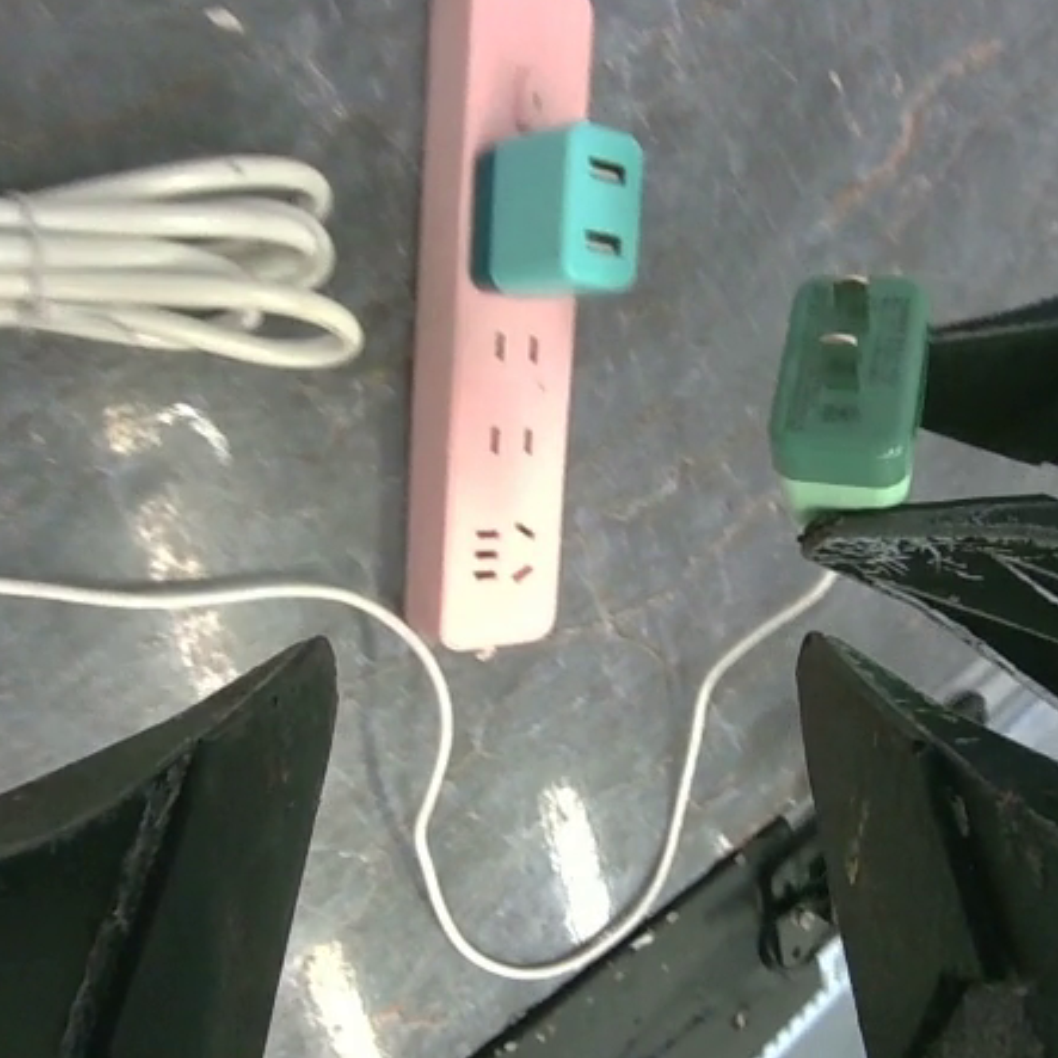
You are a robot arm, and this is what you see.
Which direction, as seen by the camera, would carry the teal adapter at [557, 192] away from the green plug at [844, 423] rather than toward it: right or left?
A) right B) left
B) left
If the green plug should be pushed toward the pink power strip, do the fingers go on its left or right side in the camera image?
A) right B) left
A) right
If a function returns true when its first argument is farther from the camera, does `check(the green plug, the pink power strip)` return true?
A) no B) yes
A) no
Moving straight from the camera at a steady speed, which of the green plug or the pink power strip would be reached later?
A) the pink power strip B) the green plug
A) the pink power strip
